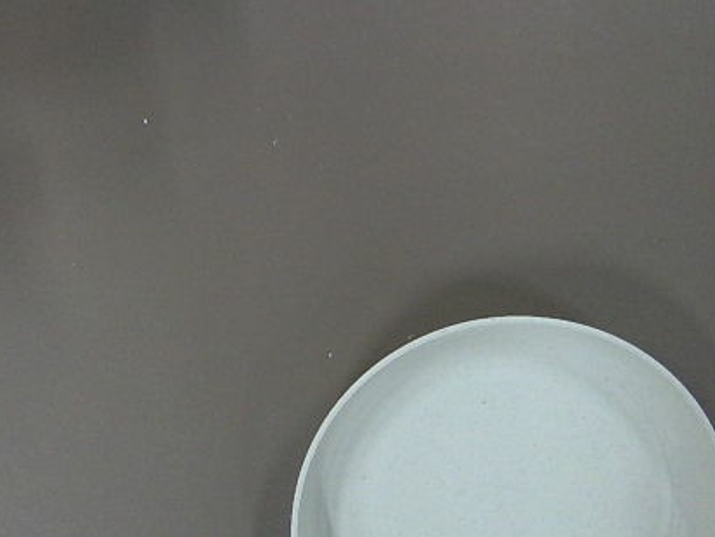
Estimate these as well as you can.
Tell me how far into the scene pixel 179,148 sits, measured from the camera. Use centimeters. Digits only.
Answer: 36.3
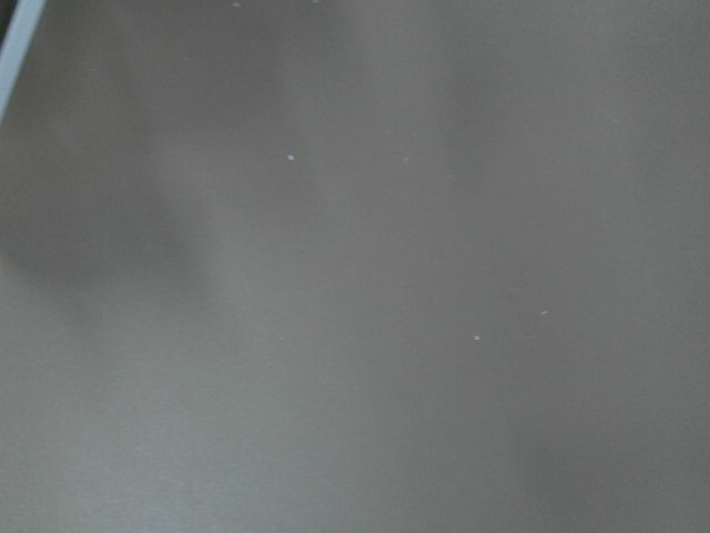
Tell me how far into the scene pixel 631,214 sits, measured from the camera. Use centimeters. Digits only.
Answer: 27.3
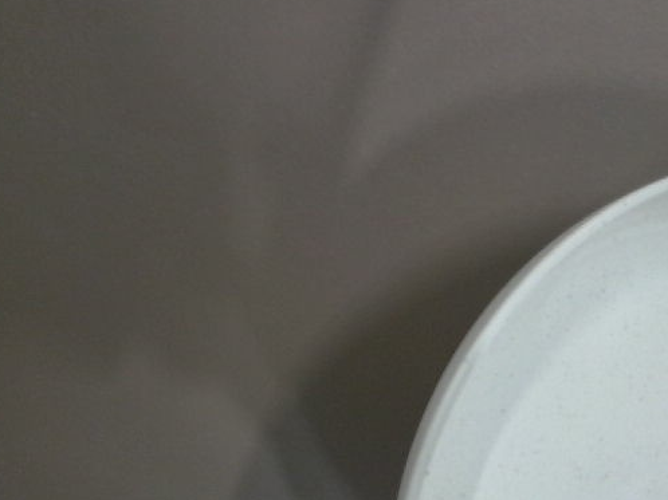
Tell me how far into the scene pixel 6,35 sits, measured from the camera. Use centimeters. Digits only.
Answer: 16.0
